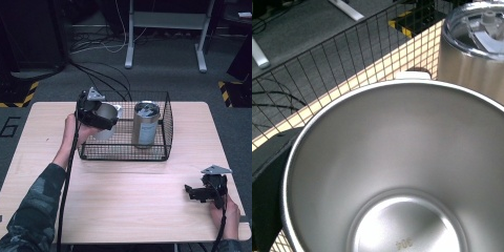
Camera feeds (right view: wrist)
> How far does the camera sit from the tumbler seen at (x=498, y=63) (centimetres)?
14.8
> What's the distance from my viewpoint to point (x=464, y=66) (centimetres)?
16.2
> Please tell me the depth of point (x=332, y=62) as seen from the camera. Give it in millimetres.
1447
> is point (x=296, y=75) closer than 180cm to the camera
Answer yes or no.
yes
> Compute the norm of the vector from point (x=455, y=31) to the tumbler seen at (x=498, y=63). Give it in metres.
0.042
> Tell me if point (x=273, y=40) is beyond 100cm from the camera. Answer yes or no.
yes
